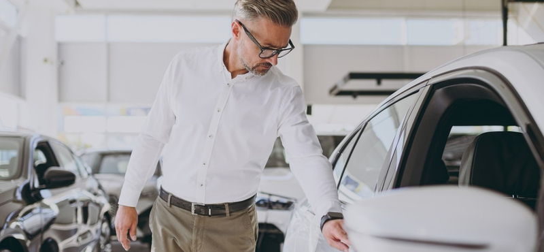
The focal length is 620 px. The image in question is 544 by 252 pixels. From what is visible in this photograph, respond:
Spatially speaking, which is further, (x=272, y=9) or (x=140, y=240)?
(x=140, y=240)

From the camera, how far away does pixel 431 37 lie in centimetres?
1600

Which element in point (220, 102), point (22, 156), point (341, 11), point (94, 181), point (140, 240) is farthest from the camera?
point (341, 11)

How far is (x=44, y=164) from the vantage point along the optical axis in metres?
4.55

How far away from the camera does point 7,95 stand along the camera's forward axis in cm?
1361

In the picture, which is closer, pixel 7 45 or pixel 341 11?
pixel 7 45

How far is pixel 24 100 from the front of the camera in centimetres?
1462

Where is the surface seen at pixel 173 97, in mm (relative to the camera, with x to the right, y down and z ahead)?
(-395, -113, 2498)

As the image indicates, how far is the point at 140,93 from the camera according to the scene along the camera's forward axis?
50.3 ft

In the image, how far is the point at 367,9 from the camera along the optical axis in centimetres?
1573

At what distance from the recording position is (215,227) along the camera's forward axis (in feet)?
8.17

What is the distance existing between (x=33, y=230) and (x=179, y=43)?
12.1 meters

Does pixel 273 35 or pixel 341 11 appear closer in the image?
pixel 273 35

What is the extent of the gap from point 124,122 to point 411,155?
14206 mm

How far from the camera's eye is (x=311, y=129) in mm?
2291

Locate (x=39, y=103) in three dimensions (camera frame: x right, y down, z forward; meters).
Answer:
(-5.46, -0.52, 14.59)

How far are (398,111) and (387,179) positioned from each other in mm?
279

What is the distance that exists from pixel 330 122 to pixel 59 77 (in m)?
6.82

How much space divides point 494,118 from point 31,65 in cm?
1422

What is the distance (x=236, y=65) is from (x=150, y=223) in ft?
2.61

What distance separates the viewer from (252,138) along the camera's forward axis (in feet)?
7.96

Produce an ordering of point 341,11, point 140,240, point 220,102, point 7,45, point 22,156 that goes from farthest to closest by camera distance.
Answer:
point 341,11 → point 7,45 → point 140,240 → point 22,156 → point 220,102

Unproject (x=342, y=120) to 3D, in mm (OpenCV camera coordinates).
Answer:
(1805, -148, 15953)
